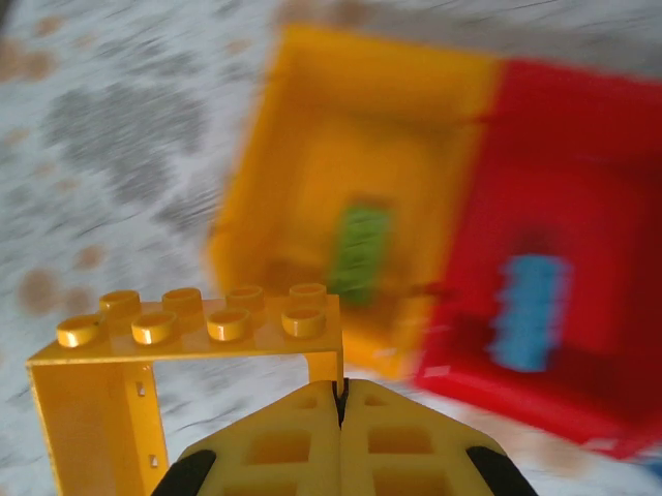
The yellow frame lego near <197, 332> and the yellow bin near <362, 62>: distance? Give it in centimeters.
18.5
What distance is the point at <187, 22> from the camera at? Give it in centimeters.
33.2
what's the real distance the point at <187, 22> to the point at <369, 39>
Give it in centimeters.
19.8
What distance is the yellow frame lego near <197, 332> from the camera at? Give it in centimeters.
9.1
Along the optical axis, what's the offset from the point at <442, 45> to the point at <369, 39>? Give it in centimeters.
-7.1
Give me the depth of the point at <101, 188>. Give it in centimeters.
32.9
